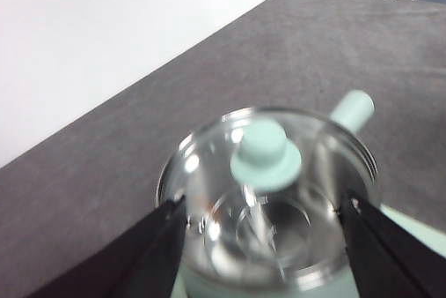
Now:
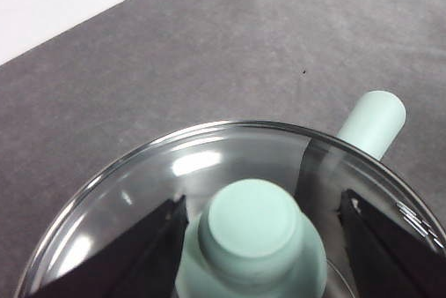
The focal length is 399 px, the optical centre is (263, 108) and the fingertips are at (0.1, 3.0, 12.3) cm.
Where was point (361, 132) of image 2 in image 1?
[342, 115]
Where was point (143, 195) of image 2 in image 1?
[219, 146]
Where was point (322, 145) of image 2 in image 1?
[312, 119]
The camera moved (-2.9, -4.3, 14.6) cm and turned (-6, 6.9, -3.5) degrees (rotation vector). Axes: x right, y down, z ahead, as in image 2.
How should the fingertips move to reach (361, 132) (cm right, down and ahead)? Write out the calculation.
Match in image 1: (342, 115)
Lens distortion: small
Corrected for the turn = (342, 115) rotated by (6, -6.9, 3.5) degrees = (294, 77)
Shift in x = 294 - 361 = -67 px
Pixels from centre = 294 - 263 = 31 px
Depth = (focal length * move right - pixels from centre * move ahead) / shift = (399 * (-2.9) - 31 * 14.6) / (-67) = (-1157.1 - 452.6) / (-67) = -1609.7 / (-67) = 24.0 cm
Right of the camera = (x - centre x) * depth / focal length = (361 - 263) * 24.0 / 399 = 5.9 cm
Down from the camera = (y - centre y) * depth / focal length = (132 - 108) * 24.0 / 399 = 1.4 cm
Offset = (right, down, depth) - fingertips = (5.9, 1.4, 24.0) - (0.1, 3.0, 12.3) = (5.8, -1.6, 11.7) cm
Between the fingers? no
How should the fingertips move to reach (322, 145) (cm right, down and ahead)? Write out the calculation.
Match in image 1: (312, 119)
Lens distortion: small
Corrected for the turn = (312, 119) rotated by (6, -6.9, 3.5) degrees = (264, 79)
Shift in y = 79 - 145 = -66 px
Pixels from centre = 79 - 108 = -29 px
Depth = (focal length * move down - pixels from centre * move ahead) / shift = (399 * (-4.3) - (-29) * 14.6) / (-66) = (-1715.7 - (-423.4)) / (-66) = -1292.3 / (-66) = 19.6 cm
Right of the camera = (x - centre x) * depth / focal length = (322 - 263) * 19.6 / 399 = 2.9 cm
Down from the camera = (y - centre y) * depth / focal length = (145 - 108) * 19.6 / 399 = 1.8 cm
Offset = (right, down, depth) - fingertips = (2.9, 1.8, 19.6) - (0.1, 3.0, 12.3) = (2.8, -1.2, 7.3) cm
Between the fingers? no
